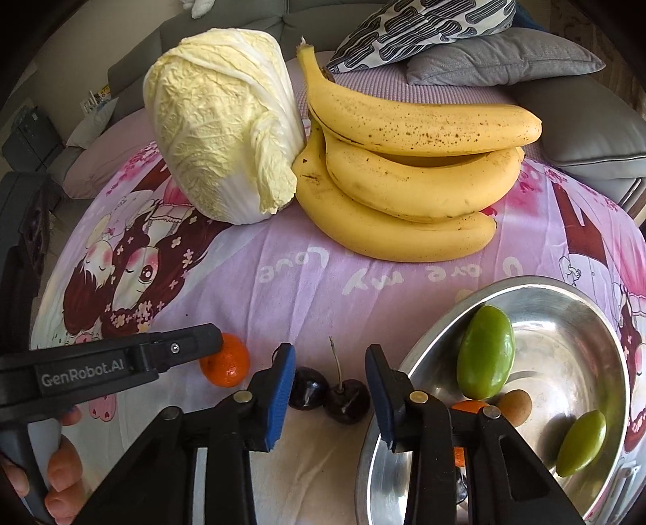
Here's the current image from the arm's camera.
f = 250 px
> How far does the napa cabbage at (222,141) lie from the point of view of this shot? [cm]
11.5 centimetres
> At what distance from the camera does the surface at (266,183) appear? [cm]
12.4 centimetres
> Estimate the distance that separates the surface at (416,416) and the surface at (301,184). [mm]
162 millimetres
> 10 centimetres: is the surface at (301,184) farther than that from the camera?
Yes
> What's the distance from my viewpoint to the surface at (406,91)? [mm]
303 millimetres
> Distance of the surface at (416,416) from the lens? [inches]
2.7 inches
